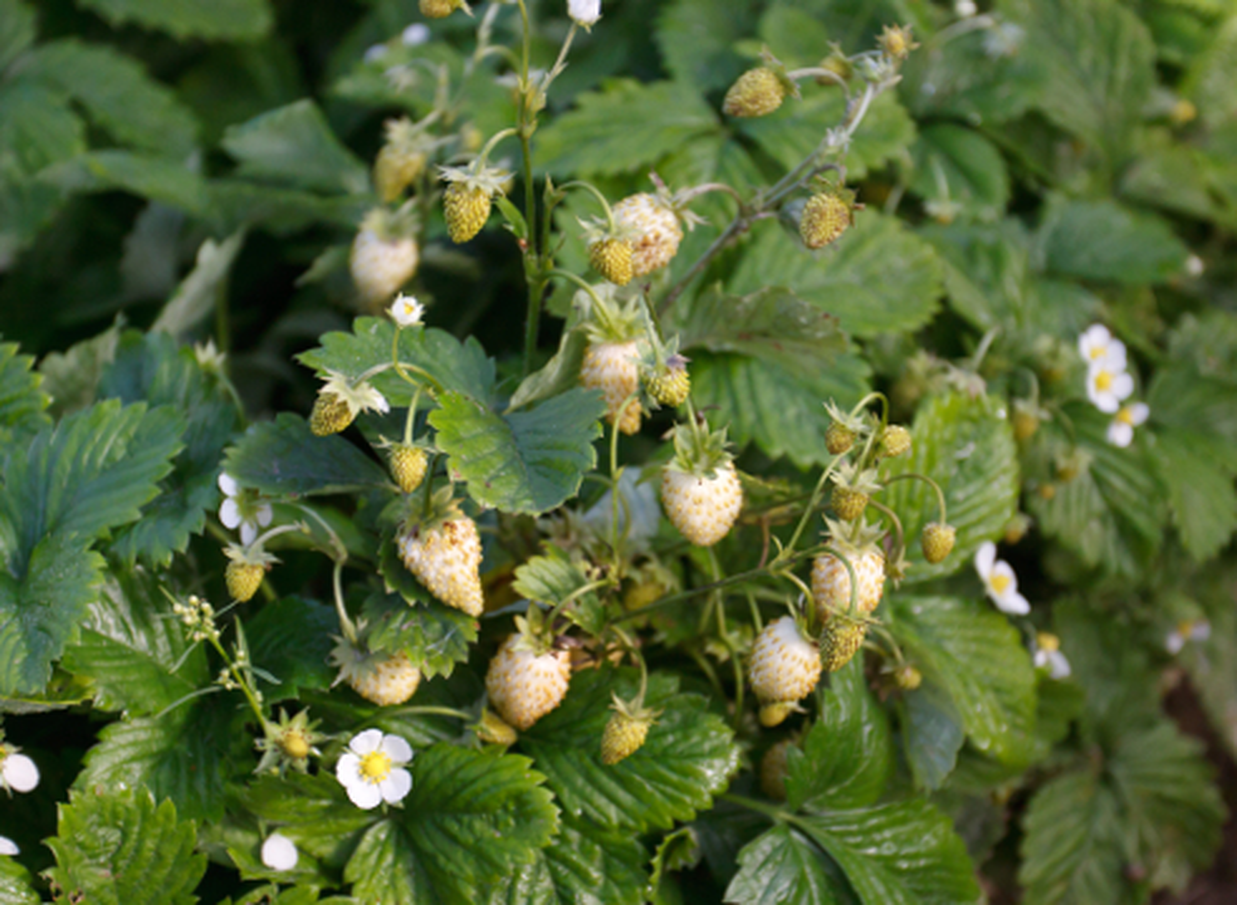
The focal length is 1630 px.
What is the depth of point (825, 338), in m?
0.323
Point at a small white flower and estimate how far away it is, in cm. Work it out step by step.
Pixel: (242, 509)
Opposite edges: (219, 476), (257, 534)
Span in pixels = √((257 − 219)² + (534 − 476)²) = 69 px
True span ≈ 1.3 cm
Distance from the camera = focal length × true span ÷ span in pixels = 1630 × 1.3 ÷ 69 = 30.7 cm
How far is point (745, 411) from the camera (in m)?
0.354
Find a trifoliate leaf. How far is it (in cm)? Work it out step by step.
Pixel: (202, 441)
Opposite edges: (167, 335), (169, 561)
Span in pixels = √((169 − 167)² + (561 − 335)²) = 226 px
True span ≈ 4.6 cm
Distance from the camera = focal length × true span ÷ span in pixels = 1630 × 4.6 ÷ 226 = 33.2 cm
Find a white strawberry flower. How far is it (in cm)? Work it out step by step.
Pixel: (375, 770)
Opposite edges: (360, 805), (388, 735)
Span in pixels = √((388 − 360)² + (805 − 735)²) = 75 px
True span ≈ 1.4 cm
Distance from the camera = focal length × true span ÷ span in pixels = 1630 × 1.4 ÷ 75 = 30.4 cm
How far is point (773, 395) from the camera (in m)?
0.357
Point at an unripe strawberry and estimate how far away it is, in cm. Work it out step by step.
Pixel: (526, 682)
Opposite edges: (496, 710), (564, 652)
Span in pixels = √((564 − 496)² + (710 − 652)²) = 89 px
True span ≈ 1.7 cm
Distance from the camera = focal length × true span ÷ span in pixels = 1630 × 1.7 ÷ 89 = 31.1 cm
